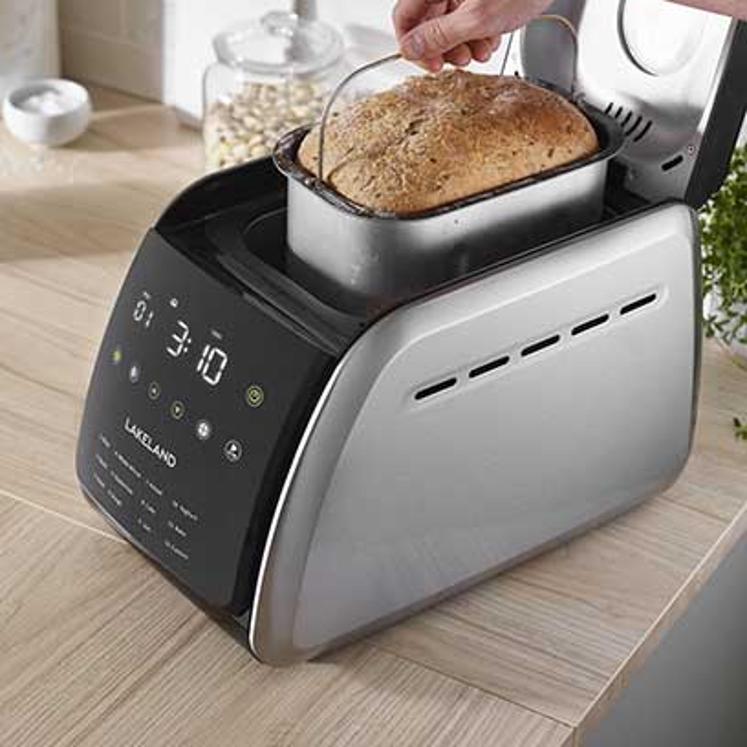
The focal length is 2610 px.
> From this vantage point, how far off is the jar lid at (279, 44)? Use a full sentence.
The camera is separated from the jar lid at (279, 44) by 6.4 feet.
> From this vantage point, how far off is the baked loaf of bread at (445, 140)? Use a full sentence.
The camera is separated from the baked loaf of bread at (445, 140) by 5.0 feet.
> From this vantage point, how far off is the glass storage jar at (266, 85)? Use a full sentence.
The camera is separated from the glass storage jar at (266, 85) by 6.3 feet.
> From this vantage point, how far off is the metal bread pan at (438, 235)? Use a full sentence.
The camera is separated from the metal bread pan at (438, 235) by 4.9 feet.
> From this vantage point, how far off is point (132, 138)? Use a full sentence.
The camera is separated from point (132, 138) by 6.9 feet.
